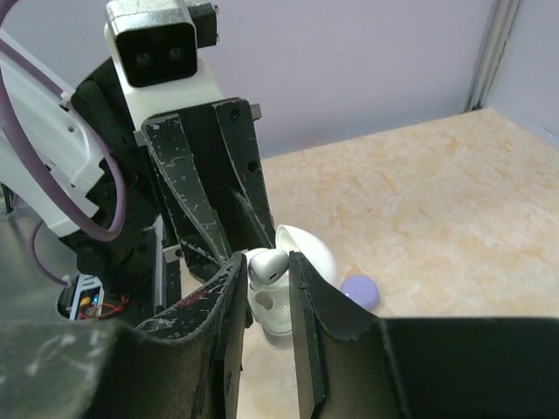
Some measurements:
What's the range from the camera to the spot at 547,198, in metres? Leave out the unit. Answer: 0.543
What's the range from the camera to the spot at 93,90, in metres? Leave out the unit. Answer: 0.246
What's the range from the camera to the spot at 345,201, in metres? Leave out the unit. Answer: 0.588
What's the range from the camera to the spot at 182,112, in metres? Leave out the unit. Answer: 0.198
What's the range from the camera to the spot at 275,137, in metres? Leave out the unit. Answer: 0.761
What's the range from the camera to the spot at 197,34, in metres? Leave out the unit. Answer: 0.193
